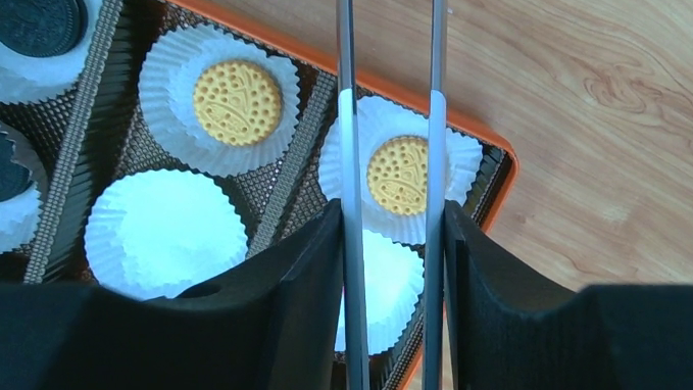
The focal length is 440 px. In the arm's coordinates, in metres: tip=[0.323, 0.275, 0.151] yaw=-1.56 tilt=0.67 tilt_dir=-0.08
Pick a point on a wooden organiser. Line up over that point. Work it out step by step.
Wooden organiser: pixel (84, 129)
Going straight down, the gripper lands at: (388, 146)
Error right in the picture ≈ -0.152 m
Error up in the picture ≈ 0.017 m
Picture right, in the arm's axes = (cos(yaw), sin(yaw)) = (cos(-1.56), sin(-1.56)) = (0.011, -1.000)
Picture up, in the arm's axes = (-sin(yaw), cos(yaw)) = (1.000, 0.011)
Move = error right · picture right + error up · picture up = -0.152 · (0.011, -1.000) + 0.017 · (1.000, 0.011) = (0.015, 0.152) m
New position = tip + move = (0.323, 0.275) + (0.015, 0.152) = (0.338, 0.427) m
Length of the move = √(0.015² + 0.152²) = 0.153 m
Lined up to begin with (within 0.02 m)? 0.153 ≥ 0.02, so no
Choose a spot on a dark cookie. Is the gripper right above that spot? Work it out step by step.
Dark cookie: pixel (33, 3)
Going straight down, the gripper lands at: (388, 146)
Error right in the picture ≈ -0.185 m
Error up in the picture ≈ 0.079 m
Picture right, in the arm's axes = (cos(yaw), sin(yaw)) = (cos(-1.56), sin(-1.56)) = (0.011, -1.000)
Picture up, in the arm's axes = (-sin(yaw), cos(yaw)) = (1.000, 0.011)
Move = error right · picture right + error up · picture up = -0.185 · (0.011, -1.000) + 0.079 · (1.000, 0.011) = (0.077, 0.186) m
New position = tip + move = (0.323, 0.275) + (0.077, 0.186) = (0.400, 0.461) m
Length of the move = √(0.077² + 0.186²) = 0.201 m
Lined up (within 0.02 m)? 0.201 ≥ 0.02, so no
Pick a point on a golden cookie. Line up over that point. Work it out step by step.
Golden cookie: pixel (237, 93)
Going straight down, the gripper lands at: (388, 146)
Error right in the picture ≈ -0.085 m
Error up in the picture ≈ 0.032 m
Picture right, in the arm's axes = (cos(yaw), sin(yaw)) = (cos(-1.56), sin(-1.56)) = (0.011, -1.000)
Picture up, in the arm's axes = (-sin(yaw), cos(yaw)) = (1.000, 0.011)
Move = error right · picture right + error up · picture up = -0.085 · (0.011, -1.000) + 0.032 · (1.000, 0.011) = (0.031, 0.085) m
New position = tip + move = (0.323, 0.275) + (0.031, 0.085) = (0.354, 0.360) m
Length of the move = √(0.031² + 0.085²) = 0.090 m
Lined up to begin with (within 0.02 m)? 0.090 ≥ 0.02, so no
